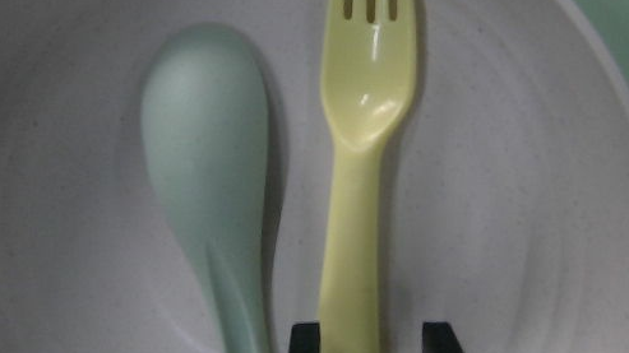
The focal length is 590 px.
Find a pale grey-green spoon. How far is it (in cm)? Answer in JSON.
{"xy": [203, 147], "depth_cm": 15.4}
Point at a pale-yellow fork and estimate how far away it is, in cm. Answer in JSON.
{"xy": [357, 159], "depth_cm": 15.6}
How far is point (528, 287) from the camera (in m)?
0.155
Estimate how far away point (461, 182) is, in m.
0.159
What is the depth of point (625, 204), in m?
0.136
